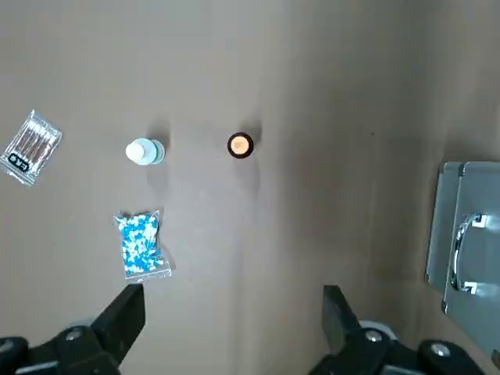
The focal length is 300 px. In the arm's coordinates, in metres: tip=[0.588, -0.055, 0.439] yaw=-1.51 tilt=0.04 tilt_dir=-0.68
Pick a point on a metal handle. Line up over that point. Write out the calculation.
Metal handle: at (474, 219)
Spot straight below the gripper: (244, 196)
Offset right in the image: about 0.310 m
Offset up in the image: about -0.011 m
Image right, in the arm's axes = (cos(yaw), sin(yaw)) = (cos(-1.51), sin(-1.51)) = (0.061, -0.998)
Image up, in the arm's axes = (-sin(yaw), cos(yaw)) = (0.998, 0.061)
Move = offset right * image right + offset up * image up = 0.310 * (0.061, -0.998) + (-0.011) * (0.998, 0.061) = (0.008, -0.310) m
Target = tip + move = (0.588, -0.055) + (0.008, -0.310) = (0.596, -0.365) m
Distance to move = sqrt(0.008^2 + (-0.310)^2) = 0.310 m
Lined up already (within 0.02 m)? 0.310 >= 0.02, so no
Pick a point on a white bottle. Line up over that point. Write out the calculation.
White bottle: at (144, 151)
Spot straight below the gripper: (244, 196)
Offset right in the image: about -0.160 m
Offset up in the image: about 0.085 m
Image right, in the arm's axes = (cos(yaw), sin(yaw)) = (cos(-1.51), sin(-1.51)) = (0.061, -0.998)
Image up, in the arm's axes = (-sin(yaw), cos(yaw)) = (0.998, 0.061)
Move = offset right * image right + offset up * image up = -0.160 * (0.061, -0.998) + 0.085 * (0.998, 0.061) = (0.075, 0.165) m
Target = tip + move = (0.588, -0.055) + (0.075, 0.165) = (0.663, 0.110) m
Distance to move = sqrt(0.075^2 + 0.165^2) = 0.181 m
Lined up already (within 0.02 m)? 0.181 >= 0.02, so no
